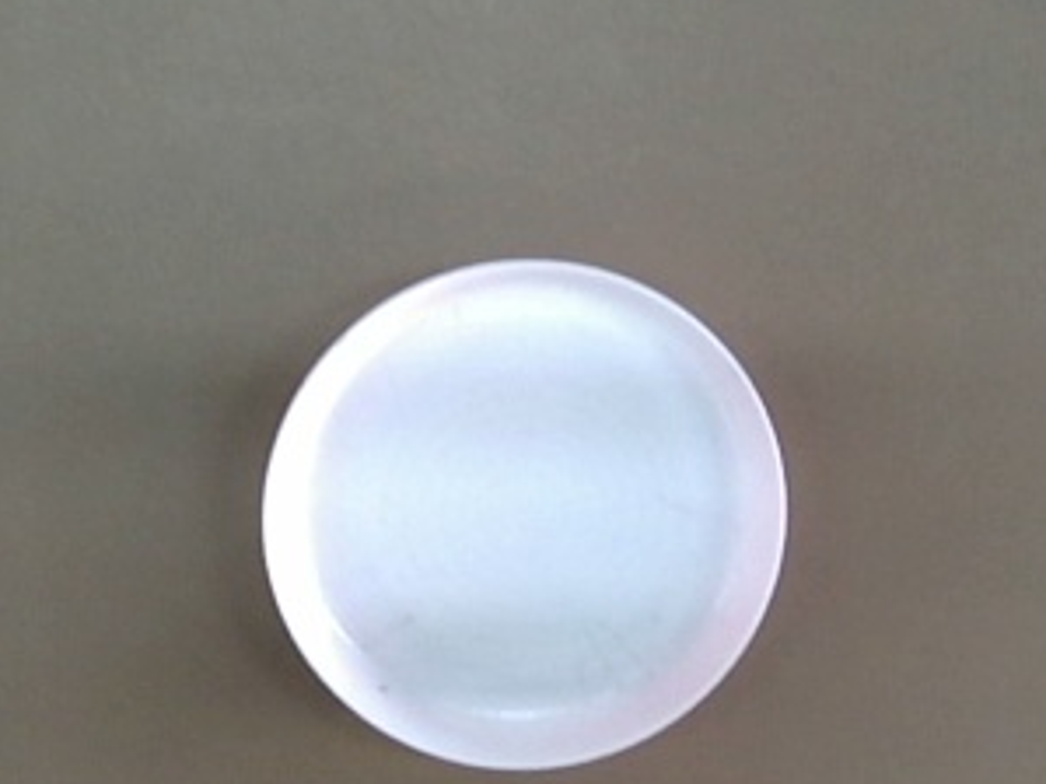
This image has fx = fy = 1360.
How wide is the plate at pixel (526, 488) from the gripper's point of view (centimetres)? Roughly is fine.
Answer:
18cm
